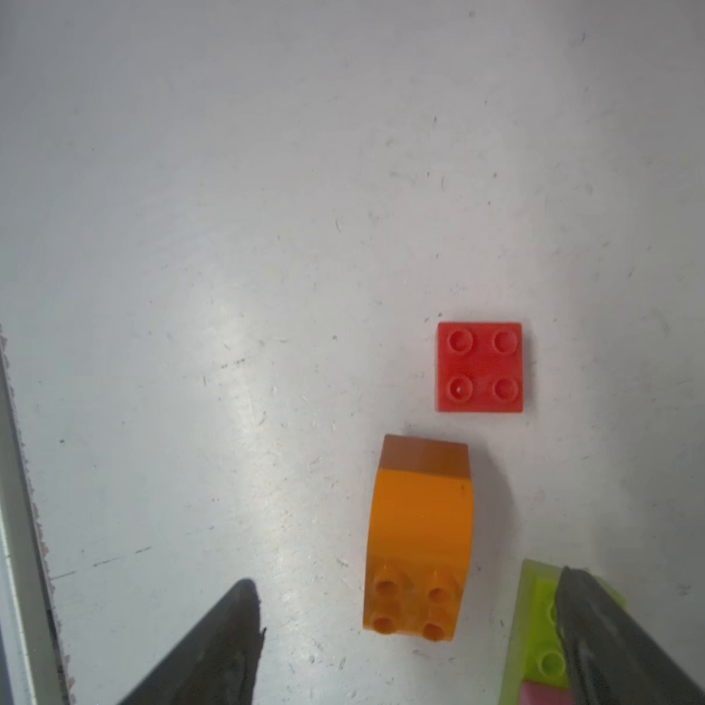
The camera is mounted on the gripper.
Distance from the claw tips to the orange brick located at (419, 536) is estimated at 2.7 centimetres.
